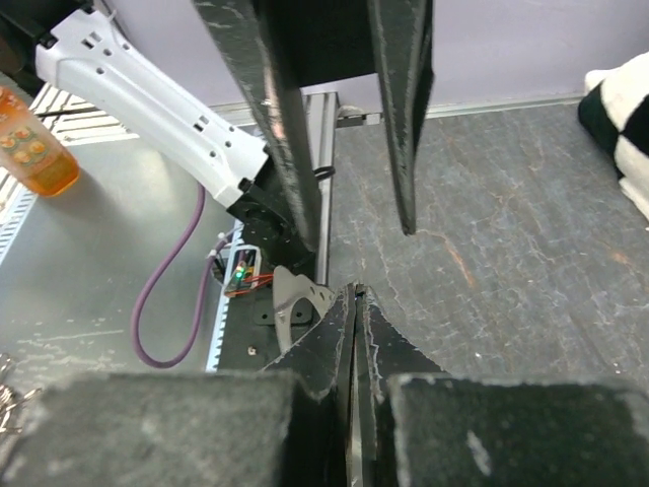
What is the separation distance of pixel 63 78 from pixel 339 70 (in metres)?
0.297

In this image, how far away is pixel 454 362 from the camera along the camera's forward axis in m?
0.437

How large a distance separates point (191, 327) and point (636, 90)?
56.2 centimetres

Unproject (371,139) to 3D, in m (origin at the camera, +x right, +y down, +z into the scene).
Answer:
(0.071, -0.153, 0.645)

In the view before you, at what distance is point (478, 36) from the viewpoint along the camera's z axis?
620 millimetres

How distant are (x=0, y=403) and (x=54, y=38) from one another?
398 mm

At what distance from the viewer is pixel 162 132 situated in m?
0.401

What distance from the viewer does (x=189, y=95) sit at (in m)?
0.416

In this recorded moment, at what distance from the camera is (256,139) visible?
439mm

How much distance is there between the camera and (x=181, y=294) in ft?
1.811

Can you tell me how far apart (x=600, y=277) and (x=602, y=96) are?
0.221 meters

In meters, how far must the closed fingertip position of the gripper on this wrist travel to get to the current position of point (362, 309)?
0.032

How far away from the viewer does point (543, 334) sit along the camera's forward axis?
43.3cm

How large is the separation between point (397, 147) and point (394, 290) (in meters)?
0.370

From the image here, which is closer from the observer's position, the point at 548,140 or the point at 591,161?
the point at 591,161

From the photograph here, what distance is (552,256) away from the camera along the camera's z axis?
1.571ft

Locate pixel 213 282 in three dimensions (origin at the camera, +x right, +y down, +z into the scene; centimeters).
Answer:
(-13.5, 4.8, 55.2)

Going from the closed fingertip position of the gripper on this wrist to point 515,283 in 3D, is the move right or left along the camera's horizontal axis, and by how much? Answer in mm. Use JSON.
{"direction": "right", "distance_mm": 202}

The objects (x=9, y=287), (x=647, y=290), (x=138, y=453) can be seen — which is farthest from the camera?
(x=9, y=287)

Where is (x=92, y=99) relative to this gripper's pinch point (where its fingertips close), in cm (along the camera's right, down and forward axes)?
(-20.7, -13.9, 23.9)

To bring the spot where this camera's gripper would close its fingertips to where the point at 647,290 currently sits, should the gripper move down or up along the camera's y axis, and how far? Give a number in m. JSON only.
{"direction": "down", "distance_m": 0.033}

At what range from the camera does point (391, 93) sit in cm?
13.6

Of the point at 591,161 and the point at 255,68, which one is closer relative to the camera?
the point at 255,68

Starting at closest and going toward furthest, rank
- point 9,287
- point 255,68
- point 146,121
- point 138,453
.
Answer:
point 138,453 → point 255,68 → point 146,121 → point 9,287

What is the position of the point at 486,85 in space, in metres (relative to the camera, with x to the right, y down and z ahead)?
(0.261, -0.254, 0.685)

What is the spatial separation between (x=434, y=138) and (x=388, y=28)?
51.7 centimetres

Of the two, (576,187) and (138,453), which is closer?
(138,453)
